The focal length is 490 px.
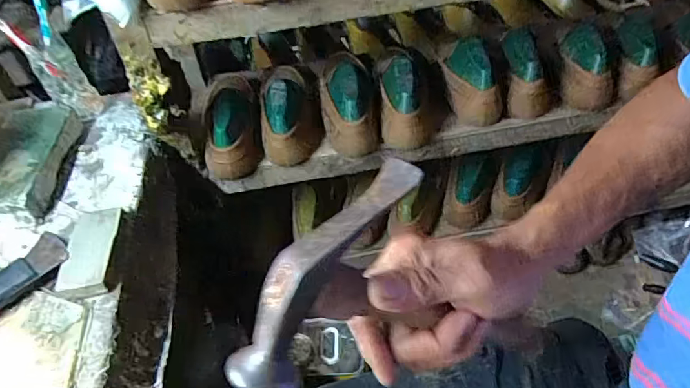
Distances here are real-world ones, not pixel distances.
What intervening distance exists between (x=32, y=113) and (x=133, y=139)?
0.139 meters

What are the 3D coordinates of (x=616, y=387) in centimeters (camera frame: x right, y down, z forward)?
(22.1, 15.7, 39.5)

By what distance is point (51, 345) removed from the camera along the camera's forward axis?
0.450 m

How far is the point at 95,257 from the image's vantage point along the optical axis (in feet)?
1.643

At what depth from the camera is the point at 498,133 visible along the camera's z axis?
774mm

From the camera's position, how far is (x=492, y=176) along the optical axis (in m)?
0.908

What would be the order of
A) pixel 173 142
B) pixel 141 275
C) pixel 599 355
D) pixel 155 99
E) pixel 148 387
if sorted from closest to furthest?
pixel 599 355
pixel 148 387
pixel 141 275
pixel 155 99
pixel 173 142

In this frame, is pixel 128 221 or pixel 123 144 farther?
pixel 123 144

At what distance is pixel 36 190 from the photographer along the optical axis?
0.565m

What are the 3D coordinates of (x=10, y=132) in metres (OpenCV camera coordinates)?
(-0.427, -0.079, 0.620)

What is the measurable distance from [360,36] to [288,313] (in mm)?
1043

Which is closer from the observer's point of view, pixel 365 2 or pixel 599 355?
pixel 599 355

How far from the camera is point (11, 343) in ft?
1.493

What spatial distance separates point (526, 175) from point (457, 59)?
26.7 cm

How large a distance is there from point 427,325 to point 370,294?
0.222ft

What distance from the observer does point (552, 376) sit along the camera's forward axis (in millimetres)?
410

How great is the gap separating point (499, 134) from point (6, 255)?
685 millimetres

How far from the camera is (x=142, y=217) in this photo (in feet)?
1.906

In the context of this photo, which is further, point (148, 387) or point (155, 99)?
point (155, 99)

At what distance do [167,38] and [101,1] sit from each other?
0.083 meters

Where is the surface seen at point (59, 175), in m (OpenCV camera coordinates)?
(-0.359, -0.023, 0.611)

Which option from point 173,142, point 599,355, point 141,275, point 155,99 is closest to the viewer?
point 599,355

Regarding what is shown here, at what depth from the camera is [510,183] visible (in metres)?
0.904
